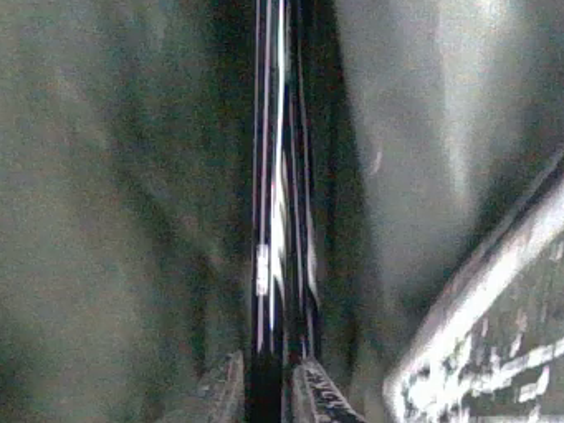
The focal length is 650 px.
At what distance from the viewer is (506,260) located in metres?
0.084

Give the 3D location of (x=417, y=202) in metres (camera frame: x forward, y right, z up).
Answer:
(0.112, 0.023, 0.001)

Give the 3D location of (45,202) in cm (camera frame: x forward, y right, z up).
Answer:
(18.9, -6.9, 0.2)

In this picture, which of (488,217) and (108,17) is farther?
(108,17)

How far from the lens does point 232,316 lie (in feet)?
0.712

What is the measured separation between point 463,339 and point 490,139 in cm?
3.2

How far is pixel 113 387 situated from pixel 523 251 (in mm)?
160

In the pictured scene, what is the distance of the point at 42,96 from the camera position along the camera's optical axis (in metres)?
0.183

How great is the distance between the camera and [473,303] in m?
0.089

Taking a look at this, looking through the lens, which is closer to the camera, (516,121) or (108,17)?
(516,121)

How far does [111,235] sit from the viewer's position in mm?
198

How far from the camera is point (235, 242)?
0.693 ft

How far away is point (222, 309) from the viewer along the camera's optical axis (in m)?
0.215

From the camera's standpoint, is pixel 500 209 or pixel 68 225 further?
pixel 68 225

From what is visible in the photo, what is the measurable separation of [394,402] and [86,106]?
0.419 ft

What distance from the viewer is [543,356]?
0.089m
